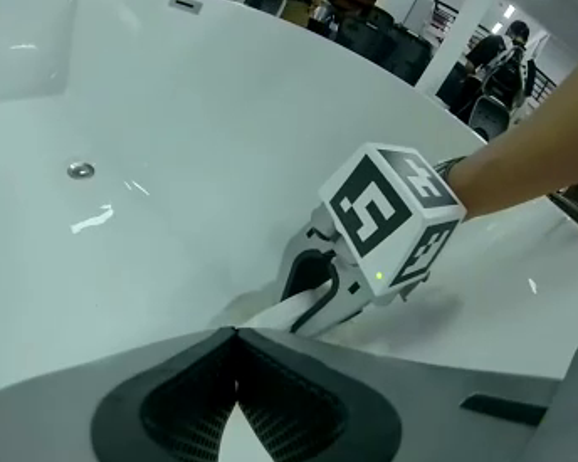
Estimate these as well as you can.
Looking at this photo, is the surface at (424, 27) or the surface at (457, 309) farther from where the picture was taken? surface at (424, 27)
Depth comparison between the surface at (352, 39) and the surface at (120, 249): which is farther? surface at (352, 39)
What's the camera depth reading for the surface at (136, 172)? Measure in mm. 524
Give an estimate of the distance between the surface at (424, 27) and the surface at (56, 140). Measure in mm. 4726
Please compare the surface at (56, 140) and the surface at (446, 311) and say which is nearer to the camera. surface at (446, 311)
